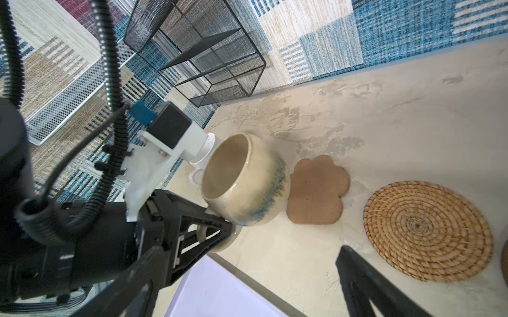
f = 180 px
Which is nearer the fingertip pads, the speckled mug or the tan paw coaster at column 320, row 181?
Answer: It's the speckled mug.
